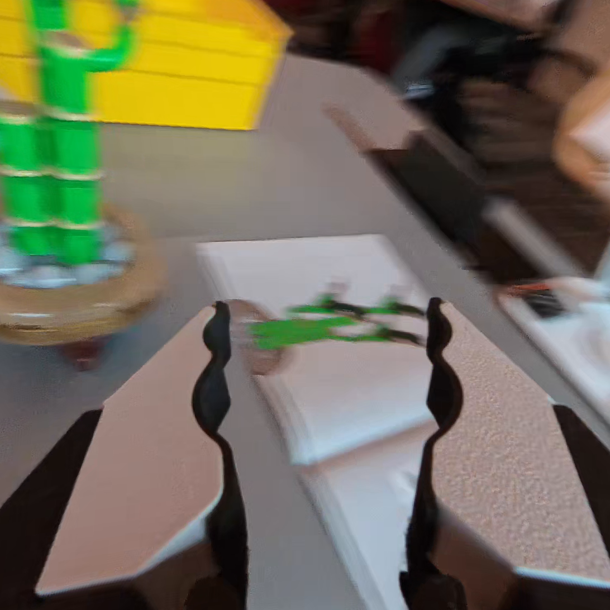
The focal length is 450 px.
Operator: Check which of the surface at x=546, y=287 and the surface at x=476, y=518 is farther from the camera.
Robot: the surface at x=546, y=287
Operator: I want to know how far the surface at x=541, y=539 is from the camera.
Robot: 6.1 cm
Operator: How much extra depth does the surface at x=415, y=31 have over the surface at x=472, y=544?
Robot: 234.5 cm
Operator: So how far away from us is the surface at x=398, y=242 in this picture?
Robot: 44.8 cm
Operator: The surface at x=476, y=518 and the surface at x=546, y=287: distance?
Robot: 43.5 cm
Operator: Estimate the camera's range to the surface at x=296, y=213.
Robot: 43.3 cm
Operator: how far the surface at x=472, y=544 from the surface at x=541, y=539
Robot: 1.0 cm
